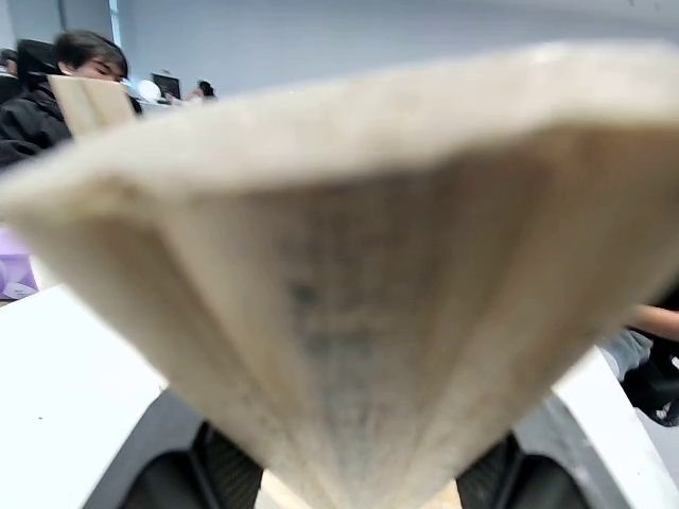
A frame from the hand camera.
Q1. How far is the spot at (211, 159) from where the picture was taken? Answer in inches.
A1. 1.3 inches

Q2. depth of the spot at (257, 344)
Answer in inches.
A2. 1.8 inches

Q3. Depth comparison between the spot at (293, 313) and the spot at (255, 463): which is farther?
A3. the spot at (255, 463)

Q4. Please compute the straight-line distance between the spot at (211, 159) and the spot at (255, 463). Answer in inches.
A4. 2.4 inches

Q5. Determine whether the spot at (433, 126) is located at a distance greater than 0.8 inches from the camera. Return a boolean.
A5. true

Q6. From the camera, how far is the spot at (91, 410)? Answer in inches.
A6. 10.2 inches

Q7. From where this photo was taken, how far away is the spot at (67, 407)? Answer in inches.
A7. 10.1 inches

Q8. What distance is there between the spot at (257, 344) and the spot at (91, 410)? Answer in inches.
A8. 11.9 inches

